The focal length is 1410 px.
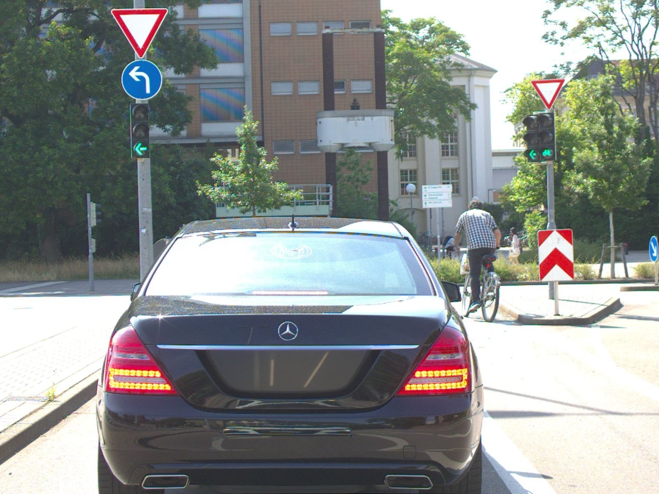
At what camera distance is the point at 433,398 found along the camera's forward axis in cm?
604

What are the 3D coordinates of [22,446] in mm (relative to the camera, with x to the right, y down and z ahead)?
(-1966, 1270, 9061)

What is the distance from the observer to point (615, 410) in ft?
37.6

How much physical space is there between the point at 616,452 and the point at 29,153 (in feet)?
166

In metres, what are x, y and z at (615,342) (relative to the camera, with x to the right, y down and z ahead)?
(3.58, 1.18, 17.62)

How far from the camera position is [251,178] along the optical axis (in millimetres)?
48105

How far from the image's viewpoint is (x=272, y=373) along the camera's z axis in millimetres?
6026

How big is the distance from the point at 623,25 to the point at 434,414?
76092 mm

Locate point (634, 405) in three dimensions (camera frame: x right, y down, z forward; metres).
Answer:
(2.54, 1.31, 11.76)

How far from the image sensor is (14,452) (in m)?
8.78

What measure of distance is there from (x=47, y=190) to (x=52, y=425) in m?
49.2

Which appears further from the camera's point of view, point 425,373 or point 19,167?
point 19,167

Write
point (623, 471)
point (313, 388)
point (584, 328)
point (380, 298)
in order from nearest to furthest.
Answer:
point (313, 388) < point (380, 298) < point (623, 471) < point (584, 328)

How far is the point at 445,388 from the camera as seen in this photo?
19.9 ft

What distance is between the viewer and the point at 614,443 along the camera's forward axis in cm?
983

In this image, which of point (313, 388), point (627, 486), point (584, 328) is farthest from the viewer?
point (584, 328)

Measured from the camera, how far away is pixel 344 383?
6.01 metres

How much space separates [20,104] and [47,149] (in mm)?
2212

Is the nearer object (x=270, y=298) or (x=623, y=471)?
(x=270, y=298)

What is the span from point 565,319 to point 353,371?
48.1 feet

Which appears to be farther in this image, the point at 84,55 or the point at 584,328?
the point at 84,55

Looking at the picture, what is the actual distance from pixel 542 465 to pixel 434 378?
2999mm

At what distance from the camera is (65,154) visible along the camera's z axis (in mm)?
58291
